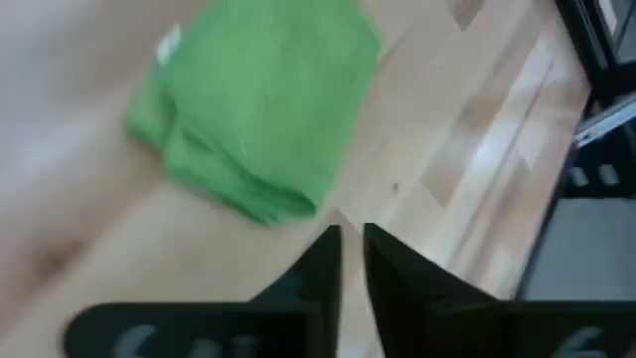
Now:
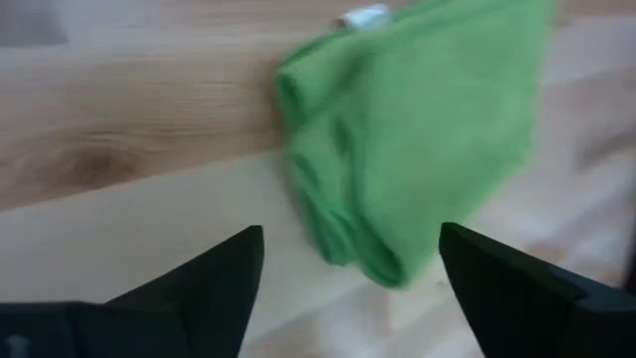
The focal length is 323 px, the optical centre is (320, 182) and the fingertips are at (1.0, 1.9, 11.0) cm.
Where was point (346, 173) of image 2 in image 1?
[221, 157]
